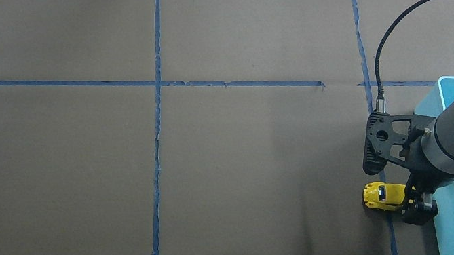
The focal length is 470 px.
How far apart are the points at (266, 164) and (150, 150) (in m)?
0.207
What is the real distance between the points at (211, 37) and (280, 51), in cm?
13.8
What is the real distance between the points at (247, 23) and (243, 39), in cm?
3.7
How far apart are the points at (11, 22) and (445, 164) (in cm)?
78.7
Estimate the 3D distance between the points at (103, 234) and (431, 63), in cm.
69.9
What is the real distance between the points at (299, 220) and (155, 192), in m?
0.250
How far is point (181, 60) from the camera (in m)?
0.913
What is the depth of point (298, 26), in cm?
94.2
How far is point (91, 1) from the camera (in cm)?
96.5
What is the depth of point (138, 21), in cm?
94.4
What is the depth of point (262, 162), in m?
0.848
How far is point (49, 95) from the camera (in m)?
0.891
